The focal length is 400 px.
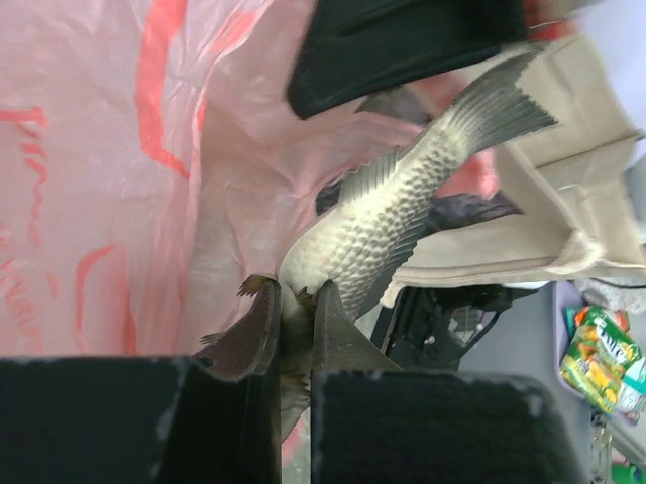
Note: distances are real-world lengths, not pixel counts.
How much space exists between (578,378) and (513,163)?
2.070 feet

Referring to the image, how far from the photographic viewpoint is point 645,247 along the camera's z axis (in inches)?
12.01

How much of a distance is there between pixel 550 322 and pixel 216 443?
2.797 ft

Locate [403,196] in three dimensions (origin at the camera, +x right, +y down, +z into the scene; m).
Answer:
(0.029, -0.017, 0.140)

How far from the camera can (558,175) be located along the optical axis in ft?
1.176

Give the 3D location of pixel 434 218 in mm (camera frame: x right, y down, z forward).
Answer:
(104, -24, 364)

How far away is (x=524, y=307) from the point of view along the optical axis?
28.26 inches

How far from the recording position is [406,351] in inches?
20.50

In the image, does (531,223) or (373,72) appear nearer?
(373,72)

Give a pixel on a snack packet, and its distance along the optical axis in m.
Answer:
(595, 358), 0.726 m

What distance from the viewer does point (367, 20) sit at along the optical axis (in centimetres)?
13.1

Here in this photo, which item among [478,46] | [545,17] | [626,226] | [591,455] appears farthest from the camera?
[591,455]

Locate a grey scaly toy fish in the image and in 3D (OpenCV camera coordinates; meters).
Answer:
[394,217], at (0.026, -0.010, 0.141)

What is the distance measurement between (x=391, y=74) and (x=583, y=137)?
0.309 metres

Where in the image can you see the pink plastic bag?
(111,171)

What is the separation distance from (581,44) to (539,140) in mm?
88

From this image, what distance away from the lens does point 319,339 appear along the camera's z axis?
0.091m

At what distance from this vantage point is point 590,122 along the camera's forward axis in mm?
348

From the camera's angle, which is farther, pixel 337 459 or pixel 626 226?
pixel 626 226

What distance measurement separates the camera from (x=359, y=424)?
0.030 m
